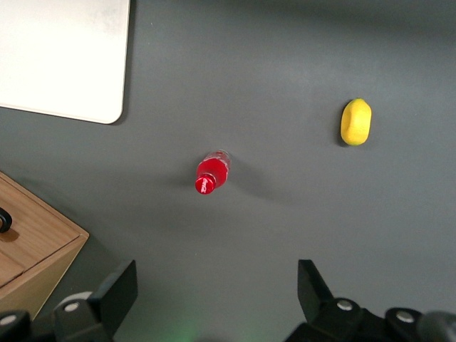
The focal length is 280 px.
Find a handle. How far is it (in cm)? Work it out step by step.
Location: (7, 220)
Edge pixels: (6, 211), (6, 231)
Size in the image = 231 - 211 = 20 px
Real size ≈ 3.6 cm
Depth = focal length × real size / size in the image = 280 × 3.6 / 20 = 50.4 cm
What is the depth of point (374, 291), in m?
0.613
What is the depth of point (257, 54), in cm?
52.6
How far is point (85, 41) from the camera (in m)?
0.538
